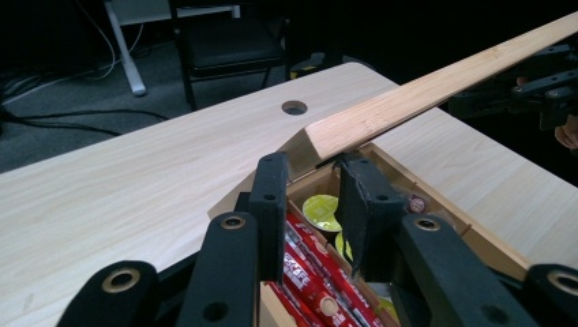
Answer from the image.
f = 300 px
Query: the spot at x=156, y=116 vs the spot at x=266, y=33, which is further away
Result: The spot at x=156, y=116.
Query: the spot at x=23, y=211 vs the spot at x=85, y=102, which is further away
Result: The spot at x=85, y=102.
Query: How far is the spot at x=120, y=173 from the spot at x=156, y=116? (in cm)
Result: 123.5 centimeters.
Query: How far from the spot at x=85, y=102 is the spot at x=457, y=172? (in cm)
Result: 181.7 centimeters.
Query: What's the z-distance of the spot at x=221, y=161 from the camera? (in cm)
Result: 45.5 centimeters.
Query: Need depth of the spot at x=120, y=173 from the camera. (in cm)
Result: 42.6 centimeters.
Query: Where along the depth axis is the spot at x=457, y=172, counting from the camera? (in cm)
Result: 46.3 centimeters.
